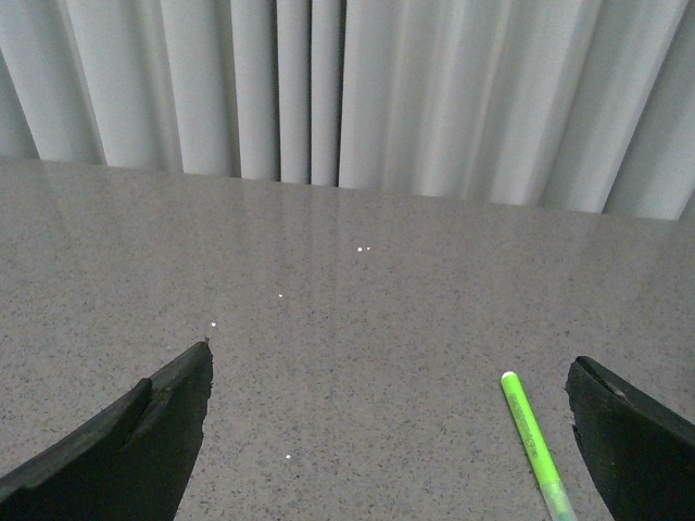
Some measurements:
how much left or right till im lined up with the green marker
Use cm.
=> 12.9 centimetres right.
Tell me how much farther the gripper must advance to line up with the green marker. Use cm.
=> 8.9 centimetres.
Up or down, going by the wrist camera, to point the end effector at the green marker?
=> Down.
